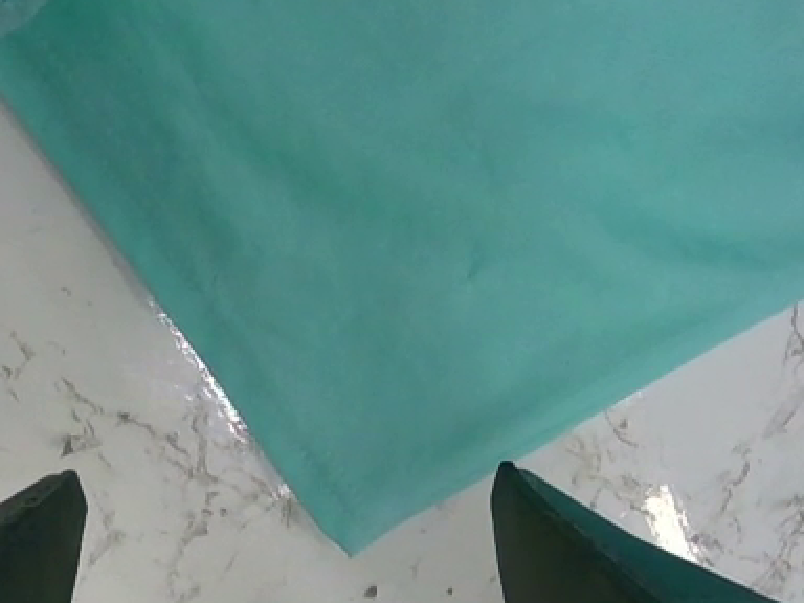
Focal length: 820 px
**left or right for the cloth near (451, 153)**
right

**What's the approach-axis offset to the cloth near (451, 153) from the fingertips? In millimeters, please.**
111

